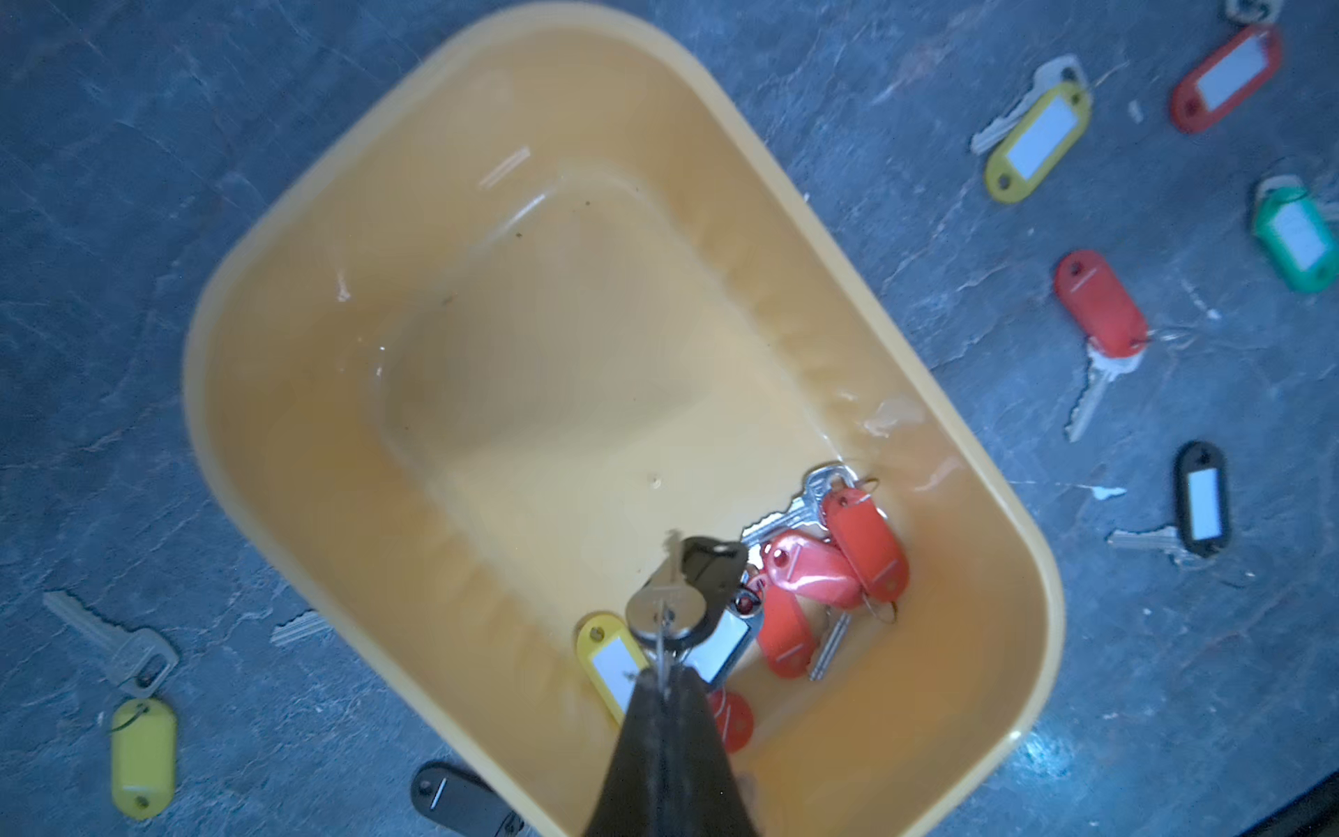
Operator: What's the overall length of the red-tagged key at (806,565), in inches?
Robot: 1.8 inches
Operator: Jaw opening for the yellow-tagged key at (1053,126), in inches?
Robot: 0.9 inches
